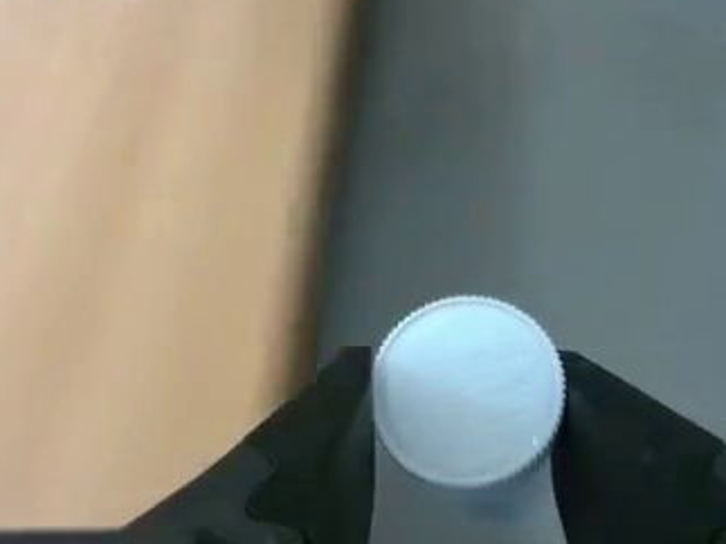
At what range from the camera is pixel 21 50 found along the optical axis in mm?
262

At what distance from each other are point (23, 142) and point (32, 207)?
2.9 cm

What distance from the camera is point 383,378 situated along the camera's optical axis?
9.8 centimetres

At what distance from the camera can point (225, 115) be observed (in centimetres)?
21.8

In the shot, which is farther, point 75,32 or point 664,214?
point 75,32

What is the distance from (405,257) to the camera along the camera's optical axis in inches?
9.00

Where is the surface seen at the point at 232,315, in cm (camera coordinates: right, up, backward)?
(-3.2, -1.1, -18.4)

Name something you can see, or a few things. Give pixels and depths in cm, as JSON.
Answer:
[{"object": "shelf", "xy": [55, 201], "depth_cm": 22.1}]

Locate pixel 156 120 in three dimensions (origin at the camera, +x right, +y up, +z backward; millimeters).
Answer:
(-63, 47, -226)

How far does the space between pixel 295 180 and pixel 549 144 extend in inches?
3.43

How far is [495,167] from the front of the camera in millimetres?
234

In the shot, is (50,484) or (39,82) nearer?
(50,484)

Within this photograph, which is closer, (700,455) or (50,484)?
(700,455)

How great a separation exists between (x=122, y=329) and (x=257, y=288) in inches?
1.48

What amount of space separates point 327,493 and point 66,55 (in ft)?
0.76

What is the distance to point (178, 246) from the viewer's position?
0.20 m

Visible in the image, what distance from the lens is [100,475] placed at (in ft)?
0.57

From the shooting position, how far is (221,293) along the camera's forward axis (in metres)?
0.19
